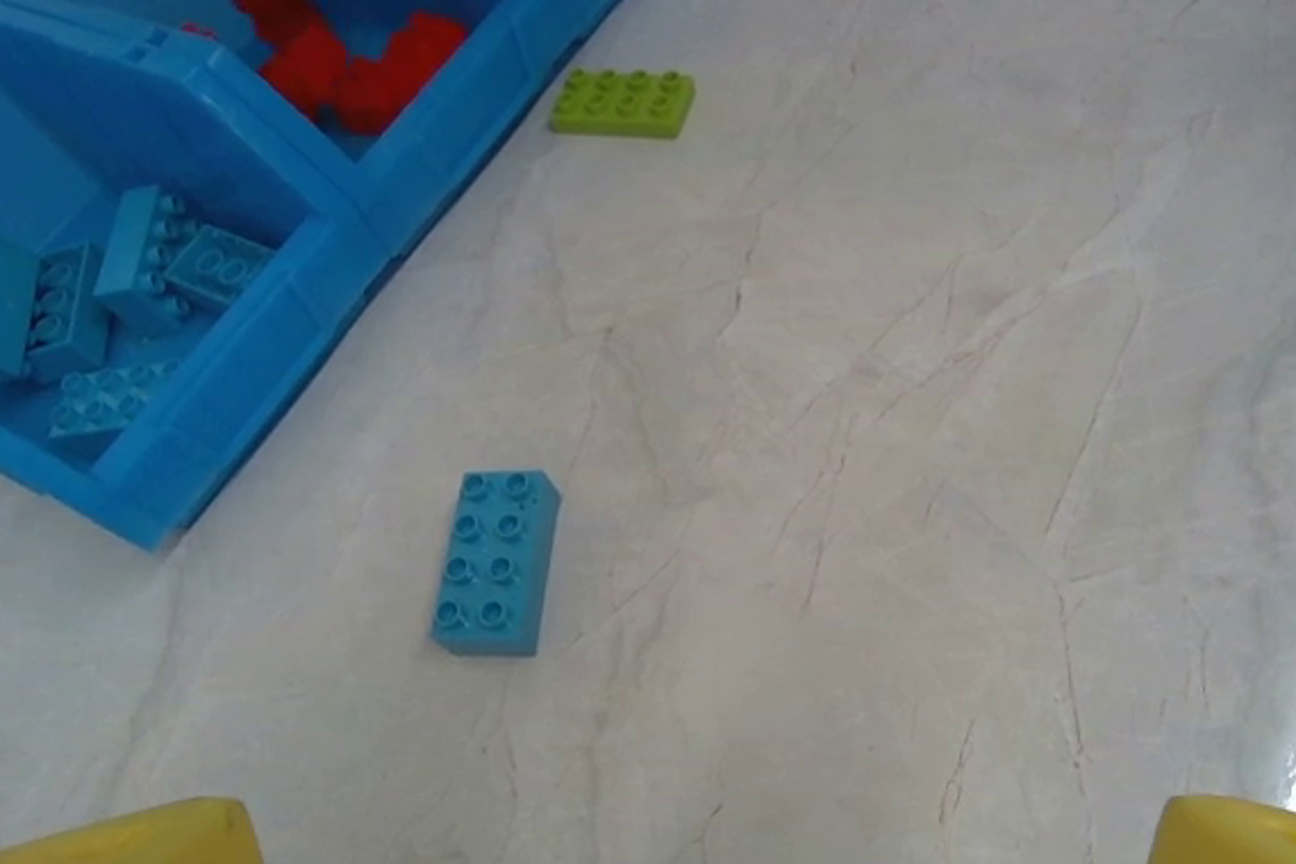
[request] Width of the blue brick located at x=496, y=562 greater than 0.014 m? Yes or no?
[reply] yes
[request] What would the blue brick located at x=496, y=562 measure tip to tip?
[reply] around 6.4 cm
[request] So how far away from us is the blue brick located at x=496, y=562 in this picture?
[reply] around 30.5 cm
